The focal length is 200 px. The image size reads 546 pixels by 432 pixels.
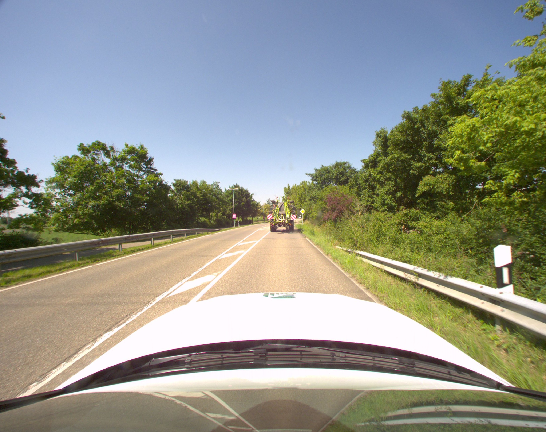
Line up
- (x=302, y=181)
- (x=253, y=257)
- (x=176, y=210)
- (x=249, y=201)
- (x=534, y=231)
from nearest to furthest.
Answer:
(x=534, y=231) < (x=253, y=257) < (x=176, y=210) < (x=249, y=201) < (x=302, y=181)

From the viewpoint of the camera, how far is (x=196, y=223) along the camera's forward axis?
105 ft

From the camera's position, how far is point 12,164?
31.7 ft

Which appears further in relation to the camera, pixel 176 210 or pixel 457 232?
pixel 176 210

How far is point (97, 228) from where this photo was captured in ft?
54.3

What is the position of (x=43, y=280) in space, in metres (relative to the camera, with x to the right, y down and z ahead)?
(-5.97, 1.67, 5.24)

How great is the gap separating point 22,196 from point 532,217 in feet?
68.6

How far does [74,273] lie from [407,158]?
13430 mm

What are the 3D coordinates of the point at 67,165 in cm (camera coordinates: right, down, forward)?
(-1612, -379, 1577)

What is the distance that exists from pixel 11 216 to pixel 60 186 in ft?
23.5

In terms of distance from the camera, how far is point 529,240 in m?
3.83

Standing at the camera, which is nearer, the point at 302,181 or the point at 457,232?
the point at 457,232

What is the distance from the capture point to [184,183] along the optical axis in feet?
93.1

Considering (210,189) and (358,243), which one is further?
(210,189)

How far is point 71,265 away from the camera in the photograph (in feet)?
22.0

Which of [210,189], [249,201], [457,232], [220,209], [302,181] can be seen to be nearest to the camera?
[457,232]

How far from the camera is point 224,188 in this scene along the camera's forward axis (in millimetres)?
51259

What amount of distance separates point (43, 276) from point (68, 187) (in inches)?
609

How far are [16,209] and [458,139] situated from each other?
52.5 ft

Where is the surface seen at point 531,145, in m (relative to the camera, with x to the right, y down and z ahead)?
(4.54, -1.22, 3.64)

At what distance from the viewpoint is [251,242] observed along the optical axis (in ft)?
40.5

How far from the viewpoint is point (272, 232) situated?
774 inches

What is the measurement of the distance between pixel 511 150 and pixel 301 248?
7114mm
